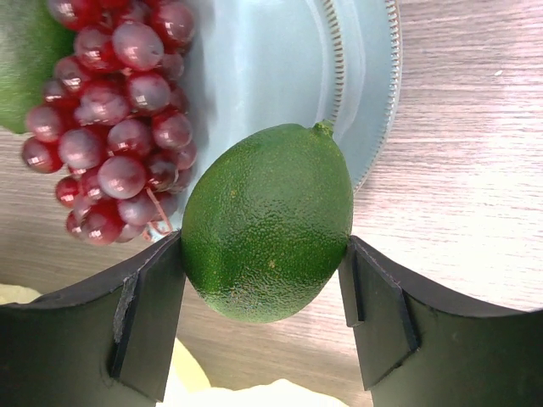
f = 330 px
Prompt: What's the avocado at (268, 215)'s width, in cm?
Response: 6

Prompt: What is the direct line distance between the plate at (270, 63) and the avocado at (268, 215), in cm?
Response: 11

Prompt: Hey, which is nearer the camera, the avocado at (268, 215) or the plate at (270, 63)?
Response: avocado

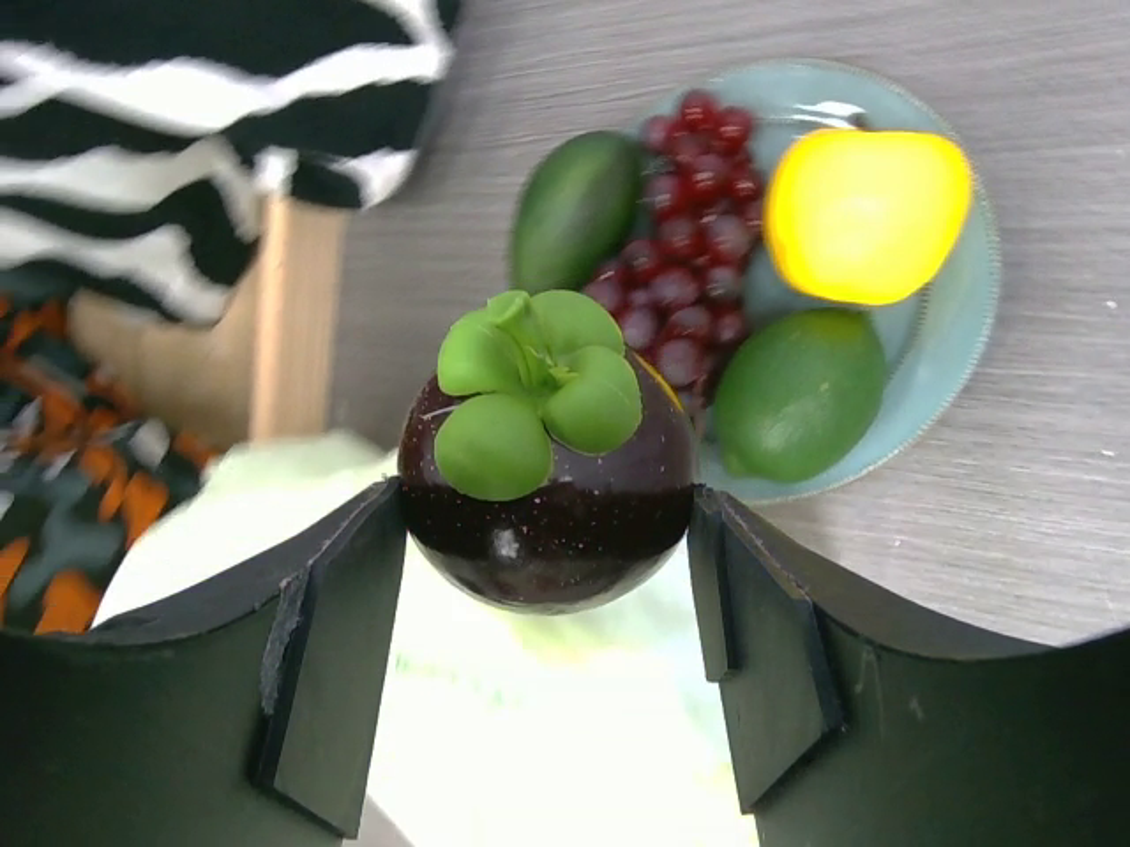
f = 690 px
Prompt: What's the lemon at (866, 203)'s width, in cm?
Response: 8

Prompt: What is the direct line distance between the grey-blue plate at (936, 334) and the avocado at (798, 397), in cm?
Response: 8

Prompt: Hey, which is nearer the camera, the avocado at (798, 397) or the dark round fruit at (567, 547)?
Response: dark round fruit

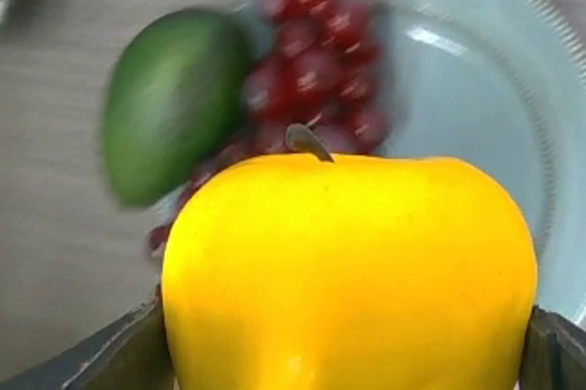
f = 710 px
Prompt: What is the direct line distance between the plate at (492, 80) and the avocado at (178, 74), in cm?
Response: 13

